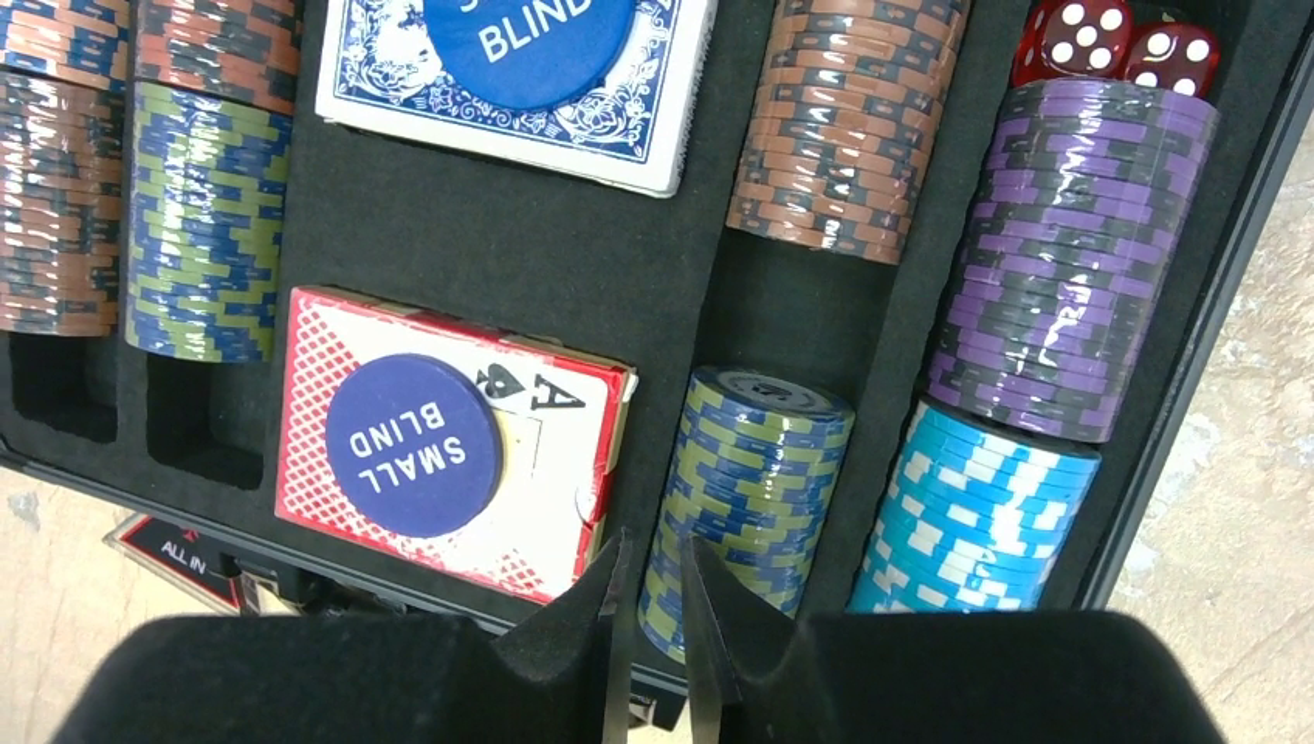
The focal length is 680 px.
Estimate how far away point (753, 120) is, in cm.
14.4
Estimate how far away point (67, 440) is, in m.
0.208
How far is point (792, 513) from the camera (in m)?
0.151
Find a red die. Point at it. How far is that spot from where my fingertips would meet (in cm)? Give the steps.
Where the fingertips would meet: at (658, 546), depth ≈ 14.6 cm
Red die: at (1175, 55), depth ≈ 13.7 cm
Forward = object depth - fingertip depth = 13.7 - 14.6 = -0.9 cm
Right of the fingertips ≈ 10.7 cm
Down from the fingertips ≈ -10.3 cm
Straight-line distance = √(forward² + right² + down²) = √((-0.9)² + 10.7² + (-10.3)²) = 14.9 cm
